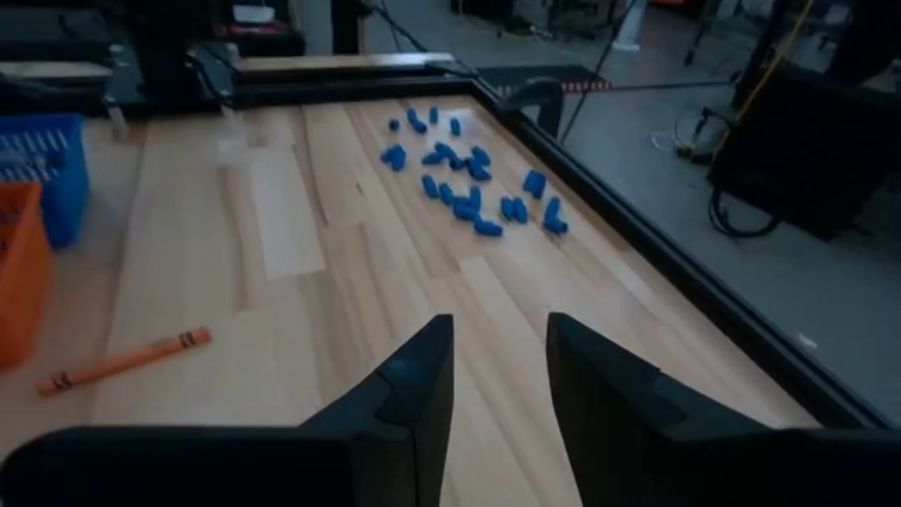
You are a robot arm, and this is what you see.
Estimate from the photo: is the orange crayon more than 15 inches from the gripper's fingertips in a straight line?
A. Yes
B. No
B.
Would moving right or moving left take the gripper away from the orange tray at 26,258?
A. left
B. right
B.
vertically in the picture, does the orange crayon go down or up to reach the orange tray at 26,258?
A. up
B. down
A.
